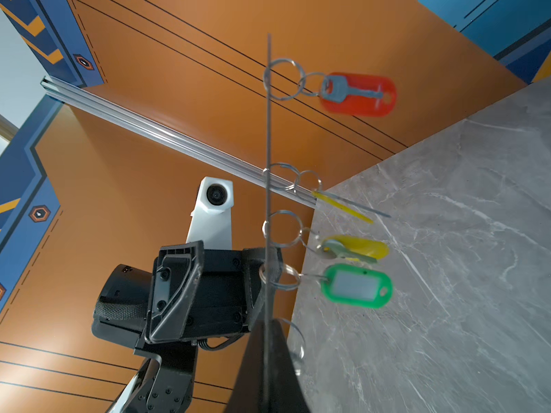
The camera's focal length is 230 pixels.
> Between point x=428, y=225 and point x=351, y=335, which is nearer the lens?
point x=428, y=225
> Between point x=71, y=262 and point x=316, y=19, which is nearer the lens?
point x=316, y=19
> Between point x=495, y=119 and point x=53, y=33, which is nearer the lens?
point x=495, y=119
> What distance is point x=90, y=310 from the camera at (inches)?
about 24.1 inches
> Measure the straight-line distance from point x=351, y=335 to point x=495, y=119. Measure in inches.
about 17.7 inches
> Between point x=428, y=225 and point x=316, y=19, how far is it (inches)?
about 14.6 inches
